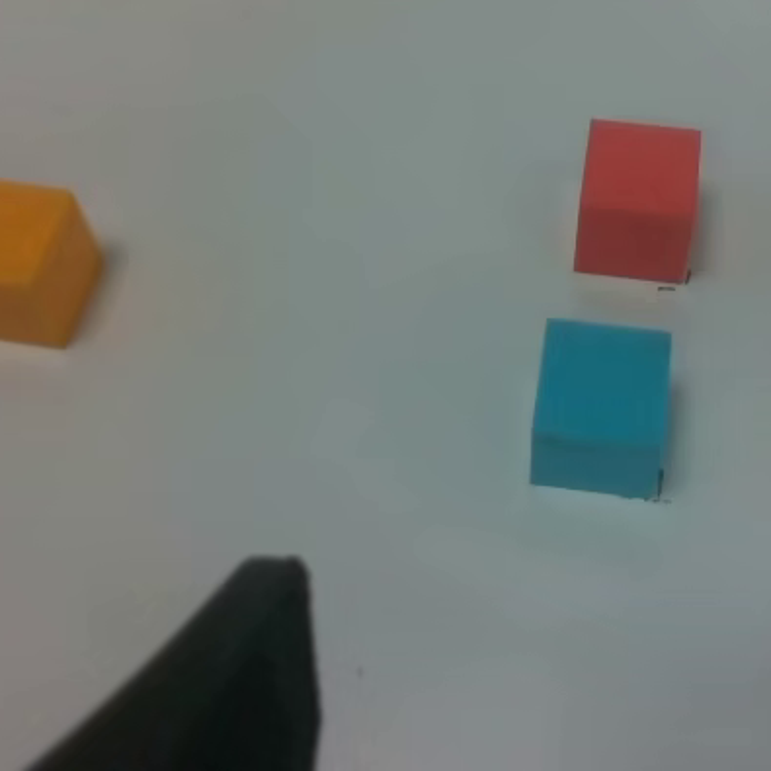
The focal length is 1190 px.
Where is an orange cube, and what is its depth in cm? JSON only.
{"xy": [4, 258], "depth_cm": 39.4}
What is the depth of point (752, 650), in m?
0.37
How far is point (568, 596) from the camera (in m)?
0.37
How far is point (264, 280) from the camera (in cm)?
43.9
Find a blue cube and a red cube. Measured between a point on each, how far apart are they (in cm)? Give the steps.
Blue cube: pixel (604, 405), depth: about 36.9 cm
Red cube: pixel (641, 196), depth: about 41.1 cm
Difference in the image plane: about 7.1 cm
Depth difference = 41.1 - 36.9 = 4.2 cm
Distance = sqrt(difference in the image plane^2 + depth difference^2) = sqrt(7.1^2 + 4.2^2) = 8.2 cm
